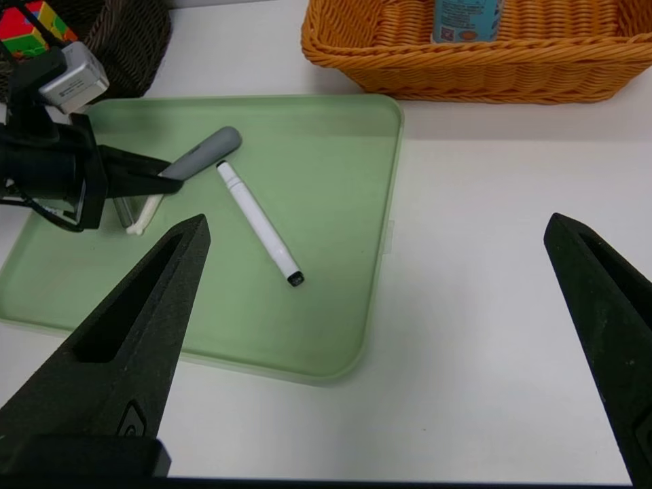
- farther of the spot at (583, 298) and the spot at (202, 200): spot at (202, 200)
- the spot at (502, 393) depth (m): 0.294
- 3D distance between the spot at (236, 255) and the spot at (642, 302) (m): 0.344
